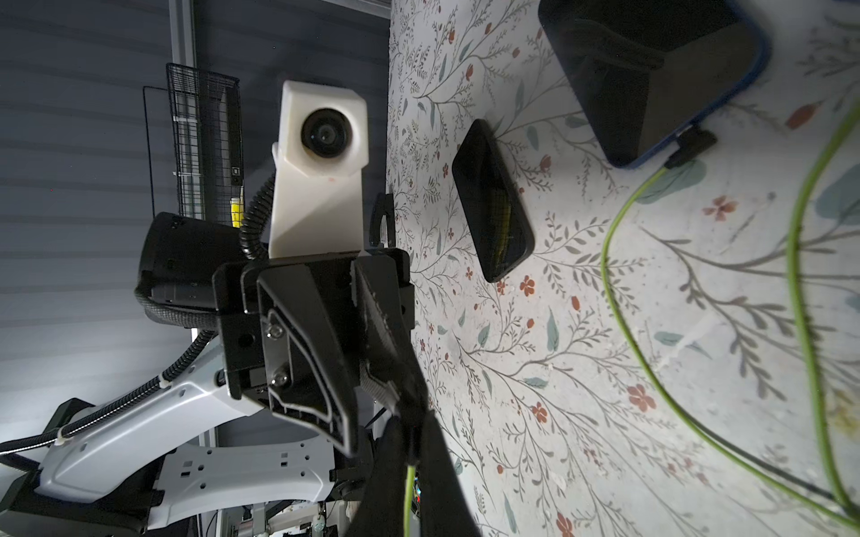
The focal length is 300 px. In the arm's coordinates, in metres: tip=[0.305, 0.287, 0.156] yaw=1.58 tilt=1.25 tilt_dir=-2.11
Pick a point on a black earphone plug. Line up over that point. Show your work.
Black earphone plug: pixel (413, 446)
Where the gripper would land: (695, 384)
Error right in the image ≈ 0.012 m (measured in the arm's xy plane; from this camera angle, the point appears left of the landing spot)
Error up in the image ≈ 0.004 m
Image right, in the arm's axes = (cos(yaw), sin(yaw)) = (cos(1.58), sin(1.58)) = (-0.009, 1.000)
Image up, in the arm's axes = (-sin(yaw), cos(yaw)) = (-1.000, -0.009)
Move = error right × image right + error up × image up = 0.012 × (-0.009, 1.000) + 0.004 × (-1.000, -0.009) = (-0.004, 0.012) m
Target = tip + move = (0.305, 0.287) + (-0.004, 0.012) = (0.301, 0.299) m
Length of the move = √((-0.004)² + 0.012²) = 0.013 m
Lined up before the move (within 0.02 m)? 0.013 < 0.02, so yes
